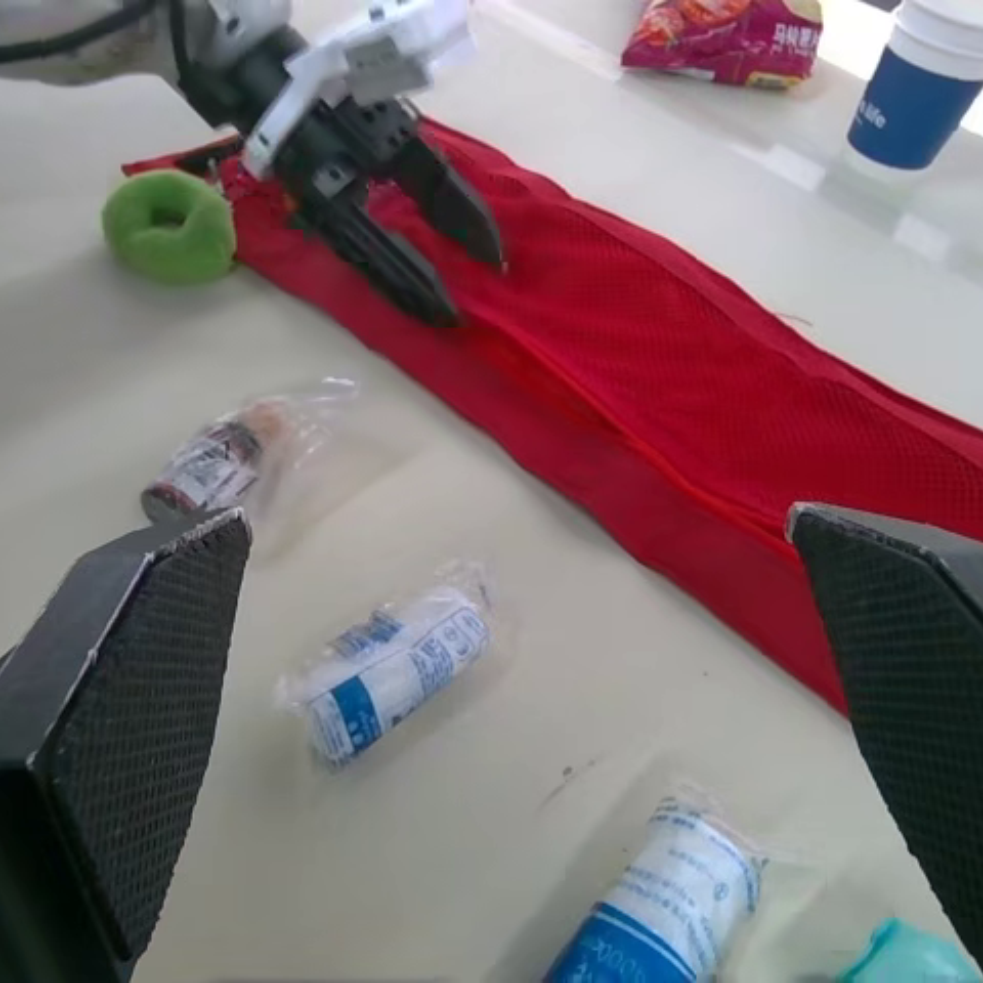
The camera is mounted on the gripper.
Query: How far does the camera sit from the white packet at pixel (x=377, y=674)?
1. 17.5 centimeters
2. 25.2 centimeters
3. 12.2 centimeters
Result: 2
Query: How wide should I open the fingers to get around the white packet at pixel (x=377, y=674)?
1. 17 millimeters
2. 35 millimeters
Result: 2
